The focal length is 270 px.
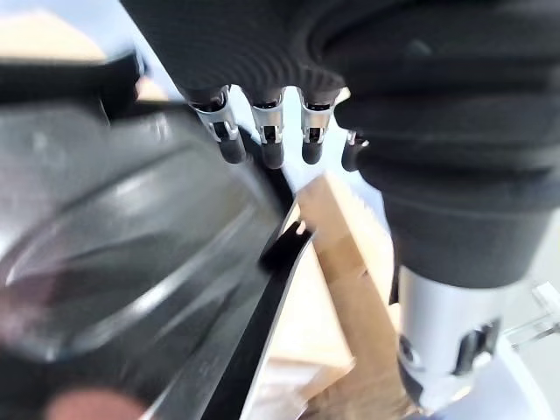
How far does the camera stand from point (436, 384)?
3.10 inches

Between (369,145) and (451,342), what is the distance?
54 millimetres

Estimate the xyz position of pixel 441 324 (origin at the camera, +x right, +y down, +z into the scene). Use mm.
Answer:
(38, 24, 68)

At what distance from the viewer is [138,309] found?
0.18 m

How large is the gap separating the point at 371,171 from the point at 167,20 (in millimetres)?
56

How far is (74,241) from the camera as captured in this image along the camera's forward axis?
0.18 metres

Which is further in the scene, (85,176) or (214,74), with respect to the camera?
(85,176)

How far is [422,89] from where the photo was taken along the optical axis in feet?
0.16

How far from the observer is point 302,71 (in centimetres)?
6.9

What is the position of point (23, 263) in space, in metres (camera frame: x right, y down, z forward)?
(-0.152, 0.022, 0.158)

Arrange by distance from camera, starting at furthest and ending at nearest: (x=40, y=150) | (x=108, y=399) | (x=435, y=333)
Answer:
(x=40, y=150) > (x=108, y=399) > (x=435, y=333)

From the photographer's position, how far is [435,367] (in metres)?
0.08

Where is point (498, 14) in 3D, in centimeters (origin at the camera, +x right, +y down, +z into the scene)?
(2.8, -2.8, 3.6)

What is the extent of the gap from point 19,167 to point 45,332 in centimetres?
11.5

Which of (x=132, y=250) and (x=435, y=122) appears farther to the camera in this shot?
(x=132, y=250)

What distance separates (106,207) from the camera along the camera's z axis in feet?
0.69

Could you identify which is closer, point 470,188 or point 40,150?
point 470,188

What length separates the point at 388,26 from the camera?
0.143 ft

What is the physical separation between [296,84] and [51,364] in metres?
0.18

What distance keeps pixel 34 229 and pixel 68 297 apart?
5.1 centimetres

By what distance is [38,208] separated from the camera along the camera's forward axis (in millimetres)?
180

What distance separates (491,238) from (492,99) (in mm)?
25

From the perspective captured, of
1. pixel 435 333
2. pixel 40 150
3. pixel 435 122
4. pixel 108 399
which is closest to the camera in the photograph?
pixel 435 122
